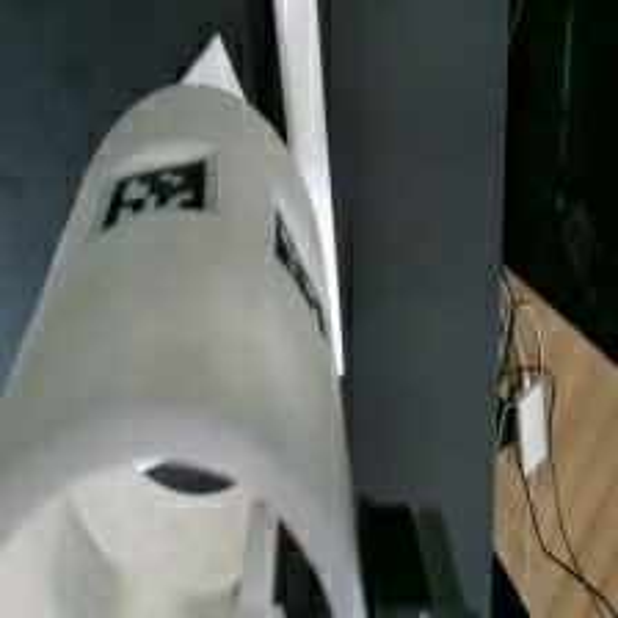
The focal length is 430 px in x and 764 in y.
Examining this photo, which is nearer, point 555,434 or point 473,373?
point 473,373

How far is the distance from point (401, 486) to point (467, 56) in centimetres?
20.7

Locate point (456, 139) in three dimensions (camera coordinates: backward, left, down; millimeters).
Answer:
(-333, -109, -71)

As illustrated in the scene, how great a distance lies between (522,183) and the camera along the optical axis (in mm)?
1218

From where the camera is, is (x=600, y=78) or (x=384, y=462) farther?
(x=600, y=78)

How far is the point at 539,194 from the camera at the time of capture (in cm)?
118.0

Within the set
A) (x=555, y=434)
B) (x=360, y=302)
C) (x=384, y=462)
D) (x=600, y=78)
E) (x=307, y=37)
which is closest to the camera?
(x=307, y=37)

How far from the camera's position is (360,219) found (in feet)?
1.069

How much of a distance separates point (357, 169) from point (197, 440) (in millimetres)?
253

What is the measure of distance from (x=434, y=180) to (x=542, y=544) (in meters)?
1.466

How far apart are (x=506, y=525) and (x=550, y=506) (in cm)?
17.7

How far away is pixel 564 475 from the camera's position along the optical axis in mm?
1501

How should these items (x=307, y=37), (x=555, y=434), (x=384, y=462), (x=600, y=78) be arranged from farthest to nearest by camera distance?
(x=555, y=434) → (x=600, y=78) → (x=384, y=462) → (x=307, y=37)

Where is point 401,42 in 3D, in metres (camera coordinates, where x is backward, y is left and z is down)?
(-0.307, -0.062, -0.103)

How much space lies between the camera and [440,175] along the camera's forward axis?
335mm

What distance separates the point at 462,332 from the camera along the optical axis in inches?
14.60

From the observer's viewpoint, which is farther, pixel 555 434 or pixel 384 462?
pixel 555 434

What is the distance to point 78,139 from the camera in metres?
0.270

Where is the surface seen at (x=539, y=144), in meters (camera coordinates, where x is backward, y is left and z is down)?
(-1.134, -0.585, -0.232)

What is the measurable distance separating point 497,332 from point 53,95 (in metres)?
0.348

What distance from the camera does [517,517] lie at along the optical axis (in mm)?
1454

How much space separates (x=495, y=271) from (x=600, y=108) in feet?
2.605

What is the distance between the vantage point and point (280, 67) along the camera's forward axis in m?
0.290
